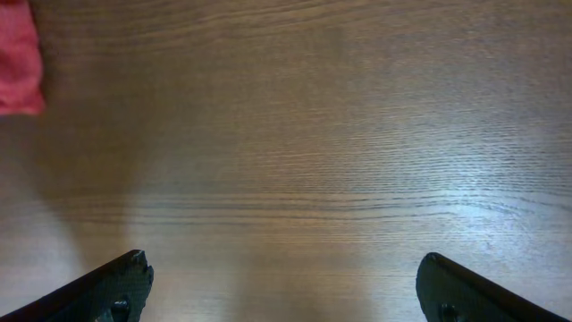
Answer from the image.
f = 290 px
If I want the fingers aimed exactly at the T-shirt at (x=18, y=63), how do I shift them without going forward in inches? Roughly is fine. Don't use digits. left by nine inches, then up by two inches
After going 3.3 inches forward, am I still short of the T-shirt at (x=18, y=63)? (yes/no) yes
